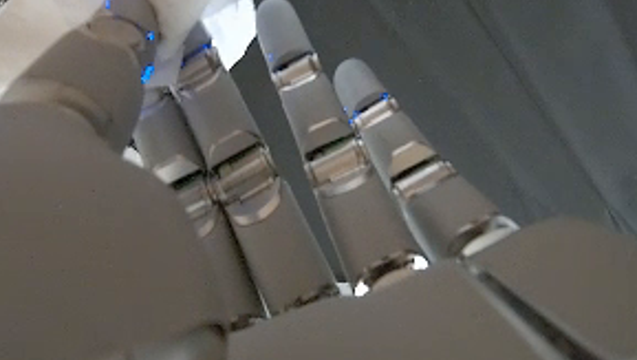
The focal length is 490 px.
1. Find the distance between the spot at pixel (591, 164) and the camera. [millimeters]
The spot at pixel (591, 164) sits about 660 mm away.
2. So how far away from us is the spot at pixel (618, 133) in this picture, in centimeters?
61.9 cm.
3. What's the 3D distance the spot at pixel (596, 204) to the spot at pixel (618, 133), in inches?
About 4.7 in.
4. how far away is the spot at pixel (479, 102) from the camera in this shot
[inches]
I'd estimate 25.0 in.
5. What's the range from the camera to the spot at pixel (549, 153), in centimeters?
I'd say 66.3 cm.
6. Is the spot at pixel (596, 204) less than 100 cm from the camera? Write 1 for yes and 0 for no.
1
